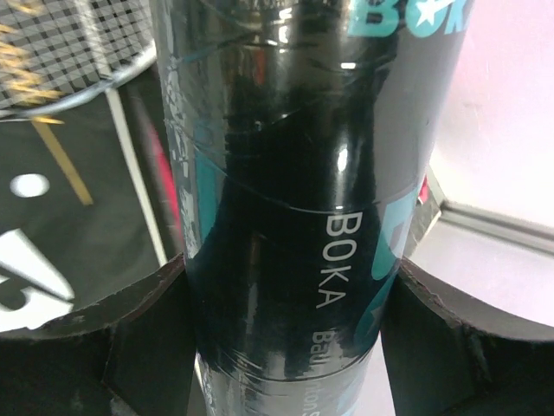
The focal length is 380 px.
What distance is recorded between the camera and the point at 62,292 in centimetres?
29.2

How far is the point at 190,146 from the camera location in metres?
0.077

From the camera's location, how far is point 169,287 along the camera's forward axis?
9.9 cm

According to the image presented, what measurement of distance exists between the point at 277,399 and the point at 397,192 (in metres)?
0.068

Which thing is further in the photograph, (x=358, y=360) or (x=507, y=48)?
(x=507, y=48)

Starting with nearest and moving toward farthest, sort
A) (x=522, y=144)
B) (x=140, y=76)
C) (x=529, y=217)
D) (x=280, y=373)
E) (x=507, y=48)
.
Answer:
(x=280, y=373), (x=140, y=76), (x=507, y=48), (x=522, y=144), (x=529, y=217)

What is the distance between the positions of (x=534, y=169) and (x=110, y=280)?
449 millimetres

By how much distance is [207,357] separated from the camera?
0.116 metres

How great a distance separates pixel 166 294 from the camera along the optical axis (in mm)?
95

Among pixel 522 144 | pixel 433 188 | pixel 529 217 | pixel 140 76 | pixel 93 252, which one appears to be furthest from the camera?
pixel 433 188

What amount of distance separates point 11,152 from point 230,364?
23.2 cm

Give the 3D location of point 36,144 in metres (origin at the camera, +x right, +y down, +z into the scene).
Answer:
(-0.161, -0.043, 0.258)

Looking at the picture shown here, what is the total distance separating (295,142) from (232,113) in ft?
0.041

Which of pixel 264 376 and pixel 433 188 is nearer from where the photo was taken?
pixel 264 376

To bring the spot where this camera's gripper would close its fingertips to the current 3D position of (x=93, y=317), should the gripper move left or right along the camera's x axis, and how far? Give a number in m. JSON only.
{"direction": "left", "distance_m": 0.043}

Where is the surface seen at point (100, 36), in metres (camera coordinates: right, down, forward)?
(-0.119, -0.115, 0.257)

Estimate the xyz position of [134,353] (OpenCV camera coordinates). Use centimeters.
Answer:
(-2.9, 3.0, 7.7)

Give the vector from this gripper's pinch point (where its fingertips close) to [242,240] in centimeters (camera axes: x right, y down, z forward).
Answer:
(-1.3, -1.0, -6.9)

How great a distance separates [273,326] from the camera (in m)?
0.091

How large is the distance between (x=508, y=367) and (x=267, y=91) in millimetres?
56

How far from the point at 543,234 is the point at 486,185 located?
0.095 m

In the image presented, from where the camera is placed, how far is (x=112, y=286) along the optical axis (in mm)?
312

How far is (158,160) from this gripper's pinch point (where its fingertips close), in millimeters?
193

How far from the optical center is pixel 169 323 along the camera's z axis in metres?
0.097

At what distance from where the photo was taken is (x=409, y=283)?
9.9 cm

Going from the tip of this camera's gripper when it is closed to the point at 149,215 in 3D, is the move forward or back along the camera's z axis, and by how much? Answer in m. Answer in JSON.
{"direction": "forward", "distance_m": 0.164}

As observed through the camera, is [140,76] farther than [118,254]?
No
